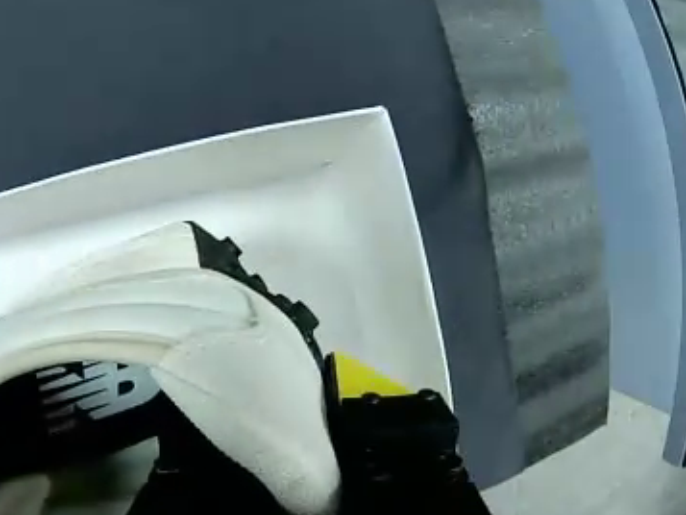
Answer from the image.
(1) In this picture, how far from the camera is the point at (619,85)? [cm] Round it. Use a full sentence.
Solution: In camera coordinates, the point at (619,85) has a depth of 47 cm.
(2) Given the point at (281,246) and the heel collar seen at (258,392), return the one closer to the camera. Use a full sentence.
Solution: When the point at (281,246) and the heel collar seen at (258,392) are compared by distance to the camera, the closer is the heel collar seen at (258,392).
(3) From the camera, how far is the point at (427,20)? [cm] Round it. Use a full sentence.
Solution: The camera sees the point at (427,20) at a depth of 28 cm.
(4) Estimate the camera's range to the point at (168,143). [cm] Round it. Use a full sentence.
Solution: In this image, the depth of the point at (168,143) is roughly 26 cm.
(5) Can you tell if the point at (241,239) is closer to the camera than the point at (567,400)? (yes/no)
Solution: Yes.
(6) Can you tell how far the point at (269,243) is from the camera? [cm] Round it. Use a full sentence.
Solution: The camera's distance to the point at (269,243) comes out to 27 cm.
